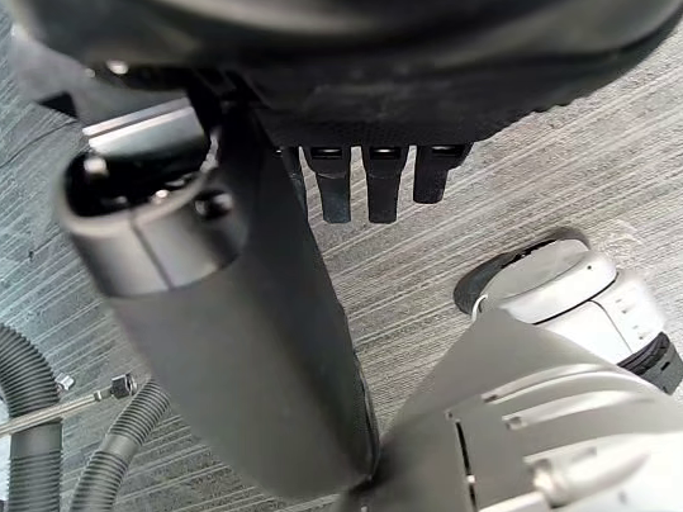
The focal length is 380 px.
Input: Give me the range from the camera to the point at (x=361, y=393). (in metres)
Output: 0.08 metres from the camera.
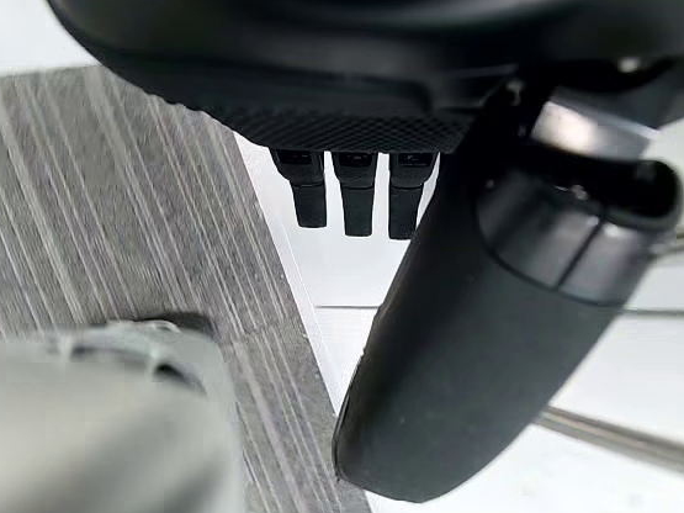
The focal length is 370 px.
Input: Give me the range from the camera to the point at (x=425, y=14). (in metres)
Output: 0.04 metres from the camera.
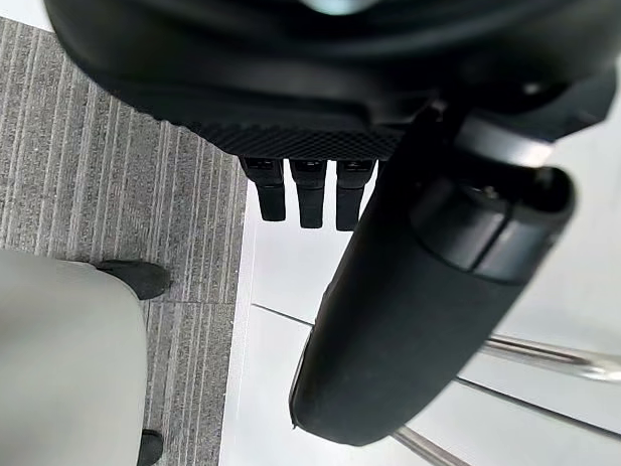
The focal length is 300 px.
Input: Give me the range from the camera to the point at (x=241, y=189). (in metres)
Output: 0.69 metres from the camera.
